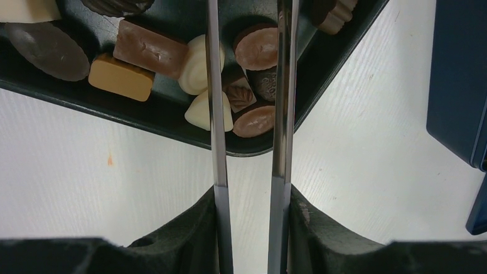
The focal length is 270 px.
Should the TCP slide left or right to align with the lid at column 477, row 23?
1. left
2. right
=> 2. right
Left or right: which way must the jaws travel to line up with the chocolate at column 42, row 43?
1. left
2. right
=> 1. left
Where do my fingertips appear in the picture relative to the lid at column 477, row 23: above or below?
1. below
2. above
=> 1. below
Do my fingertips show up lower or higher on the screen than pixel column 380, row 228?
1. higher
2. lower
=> 1. higher
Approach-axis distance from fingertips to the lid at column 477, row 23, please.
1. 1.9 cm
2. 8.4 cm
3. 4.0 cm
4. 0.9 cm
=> 2. 8.4 cm
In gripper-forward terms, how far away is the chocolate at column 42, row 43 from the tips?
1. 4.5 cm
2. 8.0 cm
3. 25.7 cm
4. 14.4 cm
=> 1. 4.5 cm
